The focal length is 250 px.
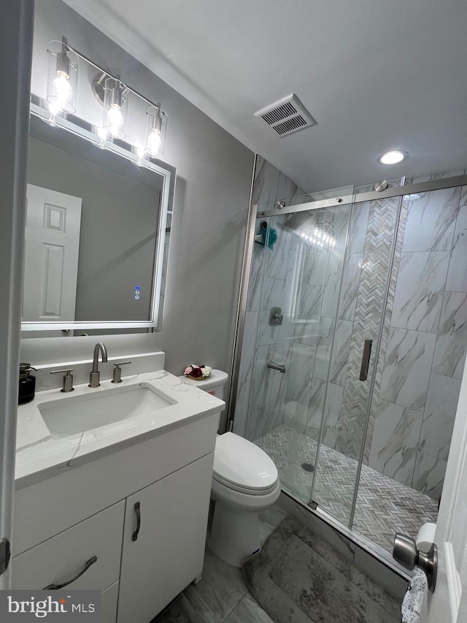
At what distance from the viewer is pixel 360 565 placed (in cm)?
136

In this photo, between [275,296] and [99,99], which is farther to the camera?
[275,296]

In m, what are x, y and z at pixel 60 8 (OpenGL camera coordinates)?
(-0.66, 1.16, -0.98)

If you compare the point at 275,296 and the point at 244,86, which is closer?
the point at 244,86

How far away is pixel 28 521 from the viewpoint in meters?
0.64

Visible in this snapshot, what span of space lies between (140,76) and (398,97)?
4.15 ft

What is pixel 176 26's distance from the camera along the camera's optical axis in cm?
105

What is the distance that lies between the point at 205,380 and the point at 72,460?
900mm

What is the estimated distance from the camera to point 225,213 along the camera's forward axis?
172 centimetres

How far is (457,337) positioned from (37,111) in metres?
2.65

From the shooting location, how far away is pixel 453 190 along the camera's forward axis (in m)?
1.81

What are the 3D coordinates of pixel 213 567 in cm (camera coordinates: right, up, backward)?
(-10, -130, -129)

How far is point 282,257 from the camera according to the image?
2.04m

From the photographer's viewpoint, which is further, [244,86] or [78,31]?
[244,86]

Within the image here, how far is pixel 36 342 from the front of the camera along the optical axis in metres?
1.05

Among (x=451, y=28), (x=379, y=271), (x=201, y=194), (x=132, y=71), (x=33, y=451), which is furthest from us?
(x=379, y=271)

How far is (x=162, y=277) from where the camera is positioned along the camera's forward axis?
1.41m

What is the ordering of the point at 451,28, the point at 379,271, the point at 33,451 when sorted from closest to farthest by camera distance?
1. the point at 33,451
2. the point at 451,28
3. the point at 379,271

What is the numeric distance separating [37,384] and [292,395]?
166 centimetres

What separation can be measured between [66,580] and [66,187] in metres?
1.37

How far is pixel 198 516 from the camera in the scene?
1.09 meters

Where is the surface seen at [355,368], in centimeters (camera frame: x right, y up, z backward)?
(100, -47, -209)

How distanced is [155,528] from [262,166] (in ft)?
7.14
